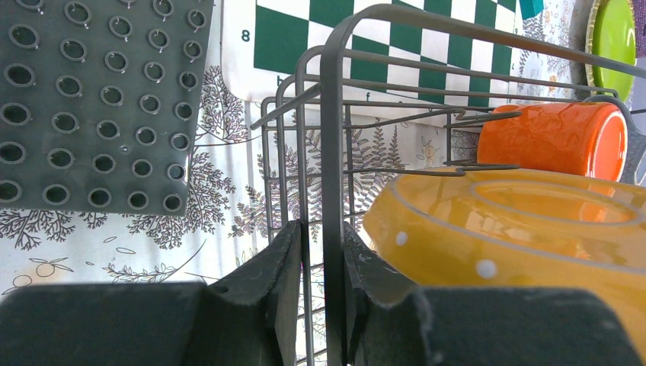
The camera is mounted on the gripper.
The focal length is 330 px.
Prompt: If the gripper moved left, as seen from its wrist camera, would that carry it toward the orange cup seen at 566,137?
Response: no

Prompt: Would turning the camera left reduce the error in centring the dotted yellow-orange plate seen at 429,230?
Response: no

